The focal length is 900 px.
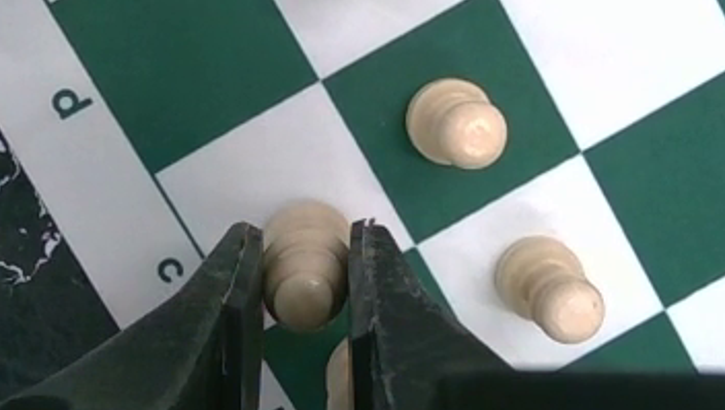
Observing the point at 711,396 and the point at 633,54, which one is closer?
the point at 711,396

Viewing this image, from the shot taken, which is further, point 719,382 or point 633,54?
point 633,54

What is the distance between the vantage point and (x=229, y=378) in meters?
0.100

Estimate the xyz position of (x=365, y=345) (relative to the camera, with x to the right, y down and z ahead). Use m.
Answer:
(0.000, 0.015, 0.098)

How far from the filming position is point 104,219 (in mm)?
170

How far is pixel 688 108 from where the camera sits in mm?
173

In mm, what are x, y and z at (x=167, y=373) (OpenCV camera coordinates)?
(-18, 16, 86)

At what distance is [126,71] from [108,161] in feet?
0.058

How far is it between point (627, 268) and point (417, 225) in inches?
1.70

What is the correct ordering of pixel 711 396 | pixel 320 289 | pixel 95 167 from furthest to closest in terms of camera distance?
pixel 95 167 > pixel 320 289 > pixel 711 396

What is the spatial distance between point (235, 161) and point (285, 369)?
0.043 meters

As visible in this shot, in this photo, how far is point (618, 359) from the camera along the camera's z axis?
183 millimetres

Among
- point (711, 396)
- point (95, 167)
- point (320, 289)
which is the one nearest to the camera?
point (711, 396)

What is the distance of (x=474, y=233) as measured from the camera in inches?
6.93

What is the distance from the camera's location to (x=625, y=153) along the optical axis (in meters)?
0.174

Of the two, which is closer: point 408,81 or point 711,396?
point 711,396

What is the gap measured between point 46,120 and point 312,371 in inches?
2.78

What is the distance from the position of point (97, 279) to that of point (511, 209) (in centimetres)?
8.1

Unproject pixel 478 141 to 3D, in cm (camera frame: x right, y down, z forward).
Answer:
(1.9, -1.1, 14.5)

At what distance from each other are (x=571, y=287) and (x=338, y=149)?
50 mm

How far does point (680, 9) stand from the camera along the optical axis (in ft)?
0.555

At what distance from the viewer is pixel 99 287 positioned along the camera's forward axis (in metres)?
0.173

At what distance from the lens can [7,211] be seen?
6.72 inches
